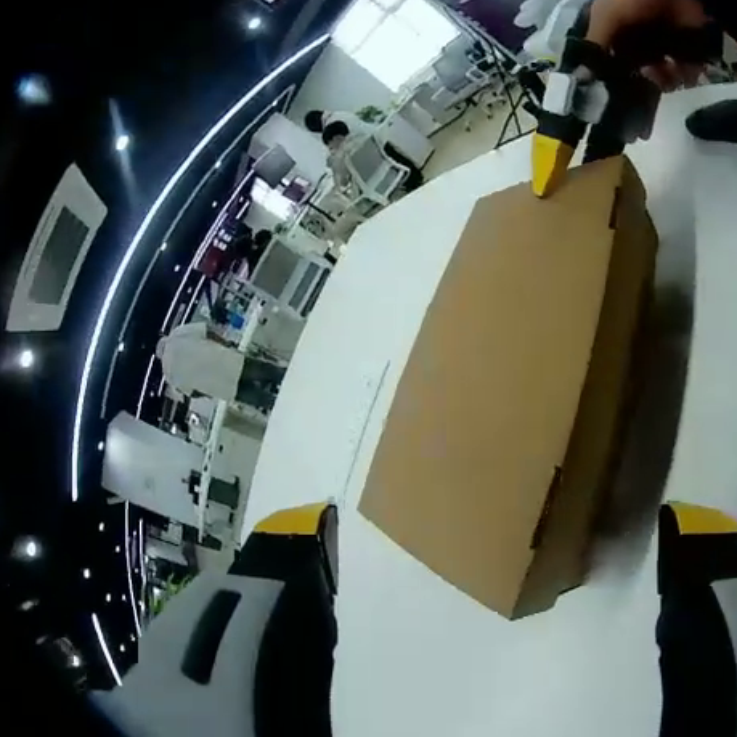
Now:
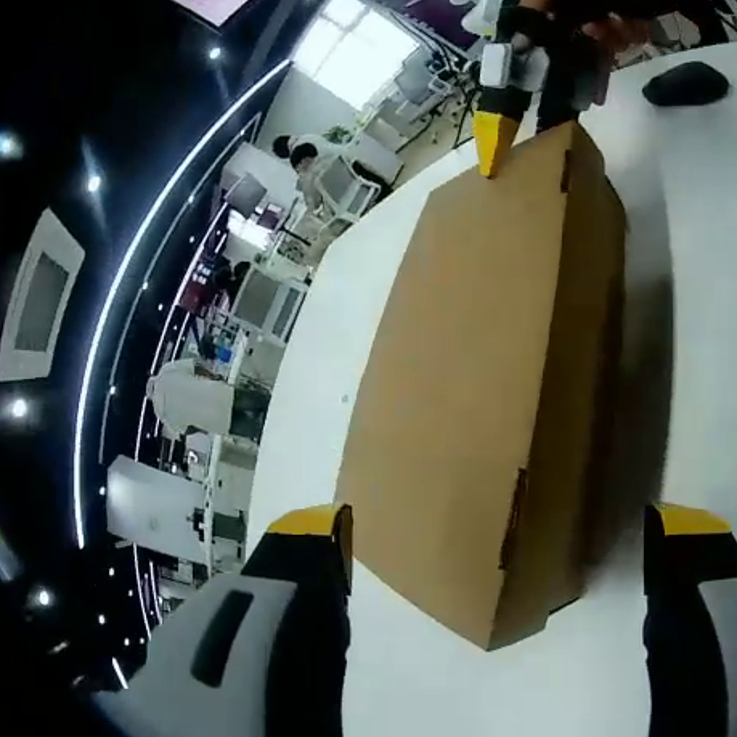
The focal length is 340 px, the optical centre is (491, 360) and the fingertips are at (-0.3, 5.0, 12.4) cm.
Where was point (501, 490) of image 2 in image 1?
[534, 482]
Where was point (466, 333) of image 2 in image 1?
[515, 345]
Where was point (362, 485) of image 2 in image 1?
[396, 469]
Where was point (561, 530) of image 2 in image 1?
[576, 521]
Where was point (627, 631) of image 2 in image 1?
[636, 623]
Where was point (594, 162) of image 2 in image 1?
[638, 197]
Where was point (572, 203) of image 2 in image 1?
[618, 239]
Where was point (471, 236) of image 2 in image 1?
[522, 254]
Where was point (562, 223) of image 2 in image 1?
[608, 260]
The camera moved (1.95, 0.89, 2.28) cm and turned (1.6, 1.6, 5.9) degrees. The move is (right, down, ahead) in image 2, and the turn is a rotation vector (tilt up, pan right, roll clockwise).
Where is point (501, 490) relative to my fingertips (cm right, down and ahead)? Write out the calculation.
Match in image 1: (534, 482)
Lens distortion: too large to triangulate
Depth ≈ 12.2 cm
Right of the camera ≈ 0.3 cm
Down from the camera ≈ 4.9 cm
From the fingertips = (right, down, depth) - fingertips = (0.3, 4.9, 12.2) - (-0.3, 5.0, 12.4) = (0.6, -0.1, -0.2) cm
Between the fingers? yes
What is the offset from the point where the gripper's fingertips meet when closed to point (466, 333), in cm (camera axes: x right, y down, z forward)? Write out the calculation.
Match in image 1: (515, 345)
Lens distortion: small
Without the rotation = (515, 345) rotated by (-1.6, -1.6, -5.9) degrees = (504, 353)
Disparity in x = 504 - 466 = 38 px
Pixels from centre = 504 - 491 = 13 px
Depth = (focal length · move right - pixels from centre · move ahead) / disparity = (340 · 1.95 - 13 · 2.28) / 38 = (663 - 29.64) / 38 = 633.36 / 38 = 16.7 cm
Right of the camera = (x - centre x) · depth / focal length = (466 - 491) · 16.7 / 340 = -1.2 cm
Down from the camera = (y - centre y) · depth / focal length = (333 - 360) · 16.7 / 340 = -1.3 cm
From the fingertips = (right, down, depth) - fingertips = (-1.2, -1.3, 16.7) - (-0.3, 5.0, 12.4) = (-0.9, -6.3, 4.3) cm
Between the fingers? no
